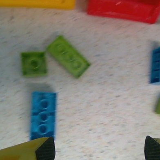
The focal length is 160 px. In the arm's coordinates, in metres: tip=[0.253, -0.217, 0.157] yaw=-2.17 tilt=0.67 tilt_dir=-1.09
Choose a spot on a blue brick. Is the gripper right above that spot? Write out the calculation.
Blue brick: at (43, 114)
Going straight down, the gripper lands at: (65, 120)
Offset right in the picture: about -0.031 m
Offset up in the picture: about 0.010 m
Picture right, in the arm's axes = (cos(yaw), sin(yaw)) = (cos(-2.17), sin(-2.17)) = (-0.564, -0.826)
Picture up, in the arm's axes = (-sin(yaw), cos(yaw)) = (0.826, -0.564)
Move = offset right * picture right + offset up * picture up = -0.031 * (-0.564, -0.826) + 0.010 * (0.826, -0.564) = (0.026, 0.020) m
New position = tip + move = (0.253, -0.217) + (0.026, 0.020) = (0.279, -0.197) m
Distance to move = sqrt(0.026^2 + 0.020^2) = 0.033 m
Lined up (within 0.02 m)? 0.033 >= 0.02, so no
